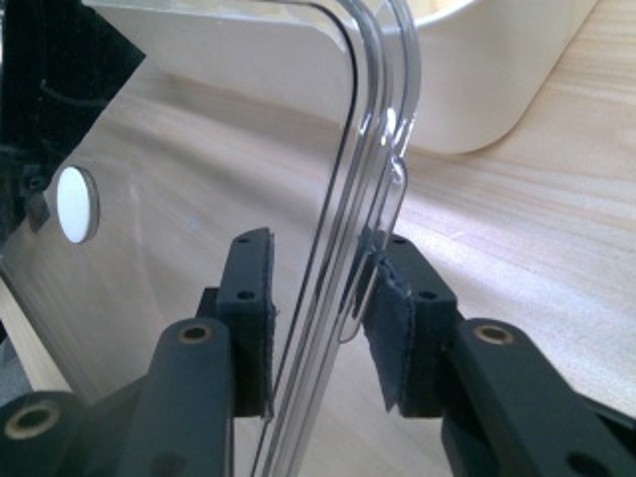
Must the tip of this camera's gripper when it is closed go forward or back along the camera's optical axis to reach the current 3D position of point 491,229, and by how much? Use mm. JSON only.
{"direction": "forward", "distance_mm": 55}

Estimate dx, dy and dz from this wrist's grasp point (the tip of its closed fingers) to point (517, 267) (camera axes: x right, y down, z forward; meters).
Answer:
(0.071, 0.004, 0.046)

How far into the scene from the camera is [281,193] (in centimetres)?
22.3

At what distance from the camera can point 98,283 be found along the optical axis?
26.1 centimetres

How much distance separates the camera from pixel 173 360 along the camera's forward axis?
0.199ft

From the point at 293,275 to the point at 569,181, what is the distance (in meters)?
0.114

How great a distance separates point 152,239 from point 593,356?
0.221m

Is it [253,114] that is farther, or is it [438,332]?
[253,114]

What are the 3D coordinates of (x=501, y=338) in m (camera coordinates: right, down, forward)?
(0.029, 0.016, 0.072)

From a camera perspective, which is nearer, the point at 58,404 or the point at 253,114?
the point at 58,404

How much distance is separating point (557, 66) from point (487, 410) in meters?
0.175

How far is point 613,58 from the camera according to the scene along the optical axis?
6.97 inches

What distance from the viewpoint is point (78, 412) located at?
0.177 feet

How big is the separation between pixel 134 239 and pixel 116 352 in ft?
0.236

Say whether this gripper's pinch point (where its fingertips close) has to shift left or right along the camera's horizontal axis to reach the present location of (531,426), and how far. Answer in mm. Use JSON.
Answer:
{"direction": "right", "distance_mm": 26}

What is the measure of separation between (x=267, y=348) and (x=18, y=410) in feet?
0.125

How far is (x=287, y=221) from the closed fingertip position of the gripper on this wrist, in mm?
103

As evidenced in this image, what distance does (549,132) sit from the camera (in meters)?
0.175

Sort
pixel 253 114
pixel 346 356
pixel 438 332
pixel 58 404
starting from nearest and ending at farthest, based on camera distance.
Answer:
1. pixel 58 404
2. pixel 438 332
3. pixel 346 356
4. pixel 253 114

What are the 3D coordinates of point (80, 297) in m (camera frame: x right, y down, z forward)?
(-0.152, 0.038, 0.263)

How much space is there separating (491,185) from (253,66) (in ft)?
0.418

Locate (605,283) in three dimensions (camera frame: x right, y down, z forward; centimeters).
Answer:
(9.1, 1.4, 14.5)

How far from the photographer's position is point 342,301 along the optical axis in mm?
98

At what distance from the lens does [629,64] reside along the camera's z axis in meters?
0.173

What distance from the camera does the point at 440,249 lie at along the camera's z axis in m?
0.174

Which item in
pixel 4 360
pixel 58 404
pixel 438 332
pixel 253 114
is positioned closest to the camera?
pixel 58 404

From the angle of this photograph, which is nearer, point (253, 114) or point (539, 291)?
point (539, 291)
